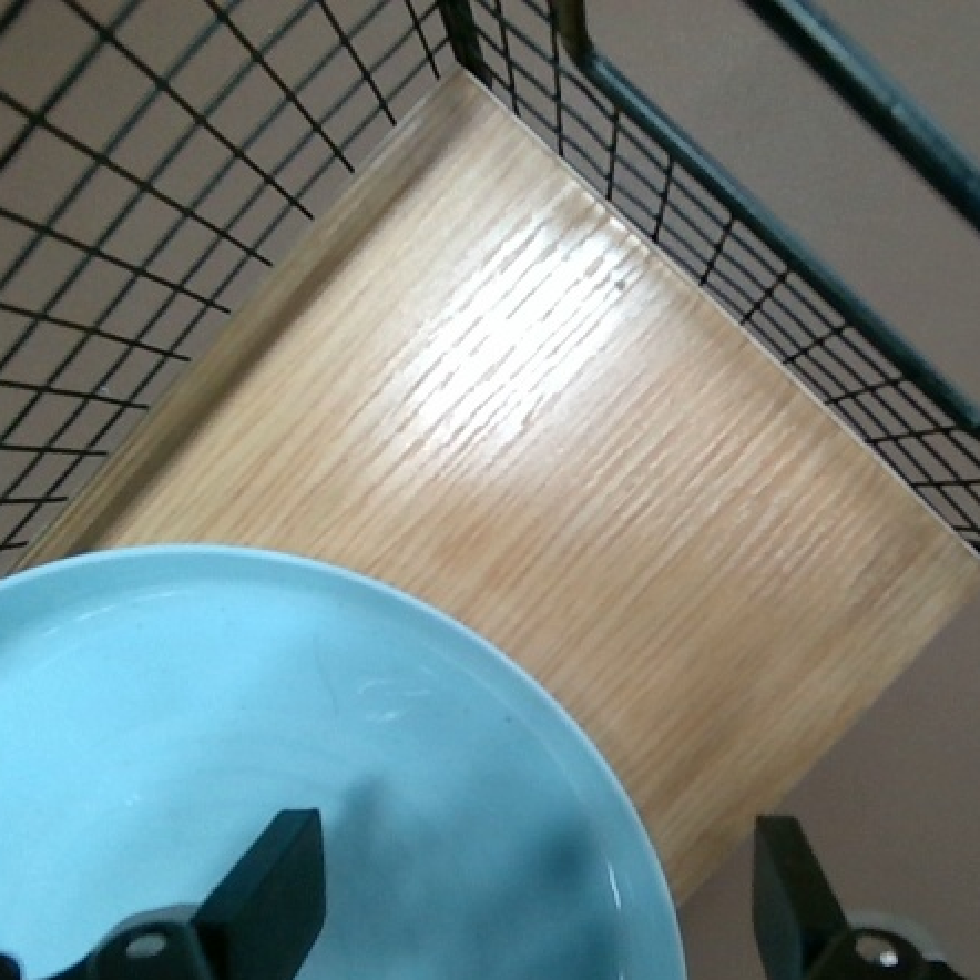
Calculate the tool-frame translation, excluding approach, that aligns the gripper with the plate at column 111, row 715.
left by 8.9 centimetres / up by 2.2 centimetres

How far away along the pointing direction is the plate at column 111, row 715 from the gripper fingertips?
1.4 centimetres

